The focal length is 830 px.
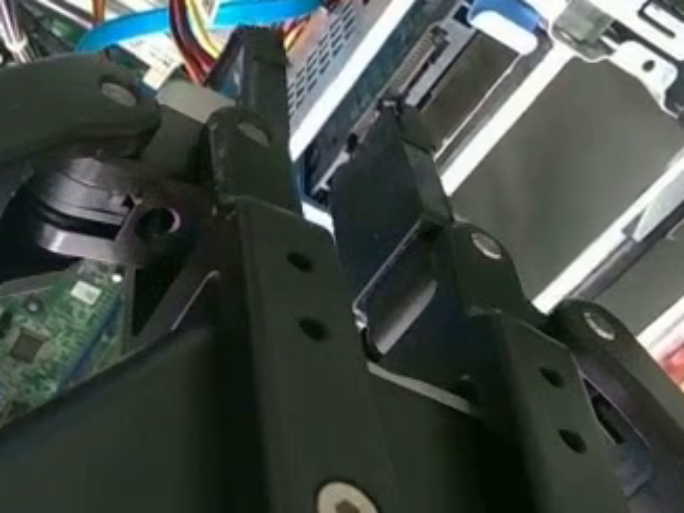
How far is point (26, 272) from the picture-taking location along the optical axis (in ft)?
0.33

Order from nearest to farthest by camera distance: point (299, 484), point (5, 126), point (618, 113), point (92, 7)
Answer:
point (299, 484)
point (5, 126)
point (618, 113)
point (92, 7)

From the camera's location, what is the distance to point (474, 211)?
0.34m

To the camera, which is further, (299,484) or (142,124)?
(142,124)

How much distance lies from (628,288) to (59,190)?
168 millimetres

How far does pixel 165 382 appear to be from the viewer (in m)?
0.08

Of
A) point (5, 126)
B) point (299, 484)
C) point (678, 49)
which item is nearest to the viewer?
point (299, 484)

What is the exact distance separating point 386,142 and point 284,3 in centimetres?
11.4

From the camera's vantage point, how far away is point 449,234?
12.4 cm

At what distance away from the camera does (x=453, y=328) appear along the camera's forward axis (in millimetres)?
111

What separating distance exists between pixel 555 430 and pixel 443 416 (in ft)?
0.04

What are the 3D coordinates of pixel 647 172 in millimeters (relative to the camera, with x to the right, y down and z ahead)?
(82, -23, 231)

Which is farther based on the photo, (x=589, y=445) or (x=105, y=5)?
(x=105, y=5)

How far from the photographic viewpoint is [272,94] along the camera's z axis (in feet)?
0.43

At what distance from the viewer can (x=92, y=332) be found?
0.44 meters

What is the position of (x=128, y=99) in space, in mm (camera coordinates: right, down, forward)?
(-28, -21, 106)

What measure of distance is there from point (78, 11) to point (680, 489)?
12.11 inches

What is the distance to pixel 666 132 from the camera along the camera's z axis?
0.24 metres

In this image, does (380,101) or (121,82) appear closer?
(121,82)

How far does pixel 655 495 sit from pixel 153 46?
0.24 metres

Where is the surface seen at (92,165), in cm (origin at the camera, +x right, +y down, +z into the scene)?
(-3.0, -1.1, 9.8)

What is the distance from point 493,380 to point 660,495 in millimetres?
28

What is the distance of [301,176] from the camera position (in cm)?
23.0
